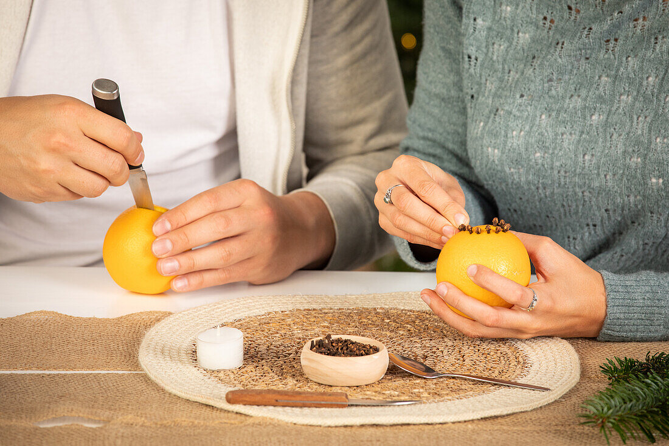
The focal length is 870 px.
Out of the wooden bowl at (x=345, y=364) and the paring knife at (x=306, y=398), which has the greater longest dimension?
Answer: The paring knife.
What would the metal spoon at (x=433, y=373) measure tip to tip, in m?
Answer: Approx. 0.141 m.
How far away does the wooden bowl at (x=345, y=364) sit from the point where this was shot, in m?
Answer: Approx. 0.723 m.
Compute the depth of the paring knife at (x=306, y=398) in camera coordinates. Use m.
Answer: Approx. 0.696 m.
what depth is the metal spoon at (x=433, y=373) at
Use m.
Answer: Approx. 0.749 m.
